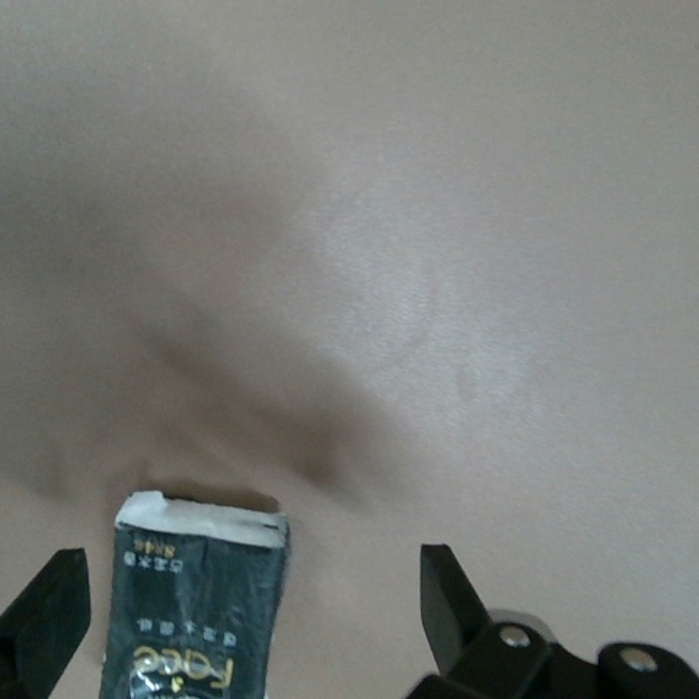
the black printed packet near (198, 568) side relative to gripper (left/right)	Left.
